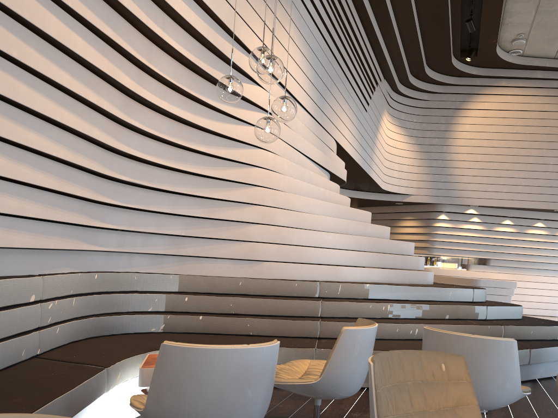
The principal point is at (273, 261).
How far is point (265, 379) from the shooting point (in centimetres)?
211

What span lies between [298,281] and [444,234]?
343 inches

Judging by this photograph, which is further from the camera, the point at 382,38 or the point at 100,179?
the point at 382,38

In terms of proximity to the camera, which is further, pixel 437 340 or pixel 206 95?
pixel 206 95

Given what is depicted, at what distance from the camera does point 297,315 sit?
4.69 metres

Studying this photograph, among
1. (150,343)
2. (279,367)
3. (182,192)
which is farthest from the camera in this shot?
(182,192)

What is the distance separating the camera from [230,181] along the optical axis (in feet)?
14.8

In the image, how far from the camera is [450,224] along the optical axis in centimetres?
1228

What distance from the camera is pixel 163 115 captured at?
12.2ft

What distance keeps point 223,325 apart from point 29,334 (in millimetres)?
1767

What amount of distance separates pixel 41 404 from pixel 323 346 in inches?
99.0

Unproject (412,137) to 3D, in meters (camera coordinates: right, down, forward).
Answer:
(3.45, -3.06, 11.90)

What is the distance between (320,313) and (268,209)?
1151 mm

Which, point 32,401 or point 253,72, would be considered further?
point 253,72

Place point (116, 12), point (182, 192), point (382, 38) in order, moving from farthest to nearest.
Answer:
point (382, 38) > point (182, 192) > point (116, 12)

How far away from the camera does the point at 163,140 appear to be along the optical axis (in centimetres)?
379

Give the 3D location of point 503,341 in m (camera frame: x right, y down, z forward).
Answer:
(1.33, 0.47, 2.78)

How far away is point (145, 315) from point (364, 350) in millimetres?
2143

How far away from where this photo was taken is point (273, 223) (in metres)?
4.78

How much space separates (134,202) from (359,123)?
5617 mm

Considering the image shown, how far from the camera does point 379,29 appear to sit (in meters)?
8.81

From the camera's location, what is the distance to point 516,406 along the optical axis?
4.12 metres

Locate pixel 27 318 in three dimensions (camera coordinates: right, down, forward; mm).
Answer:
(-1519, 354, 2967)
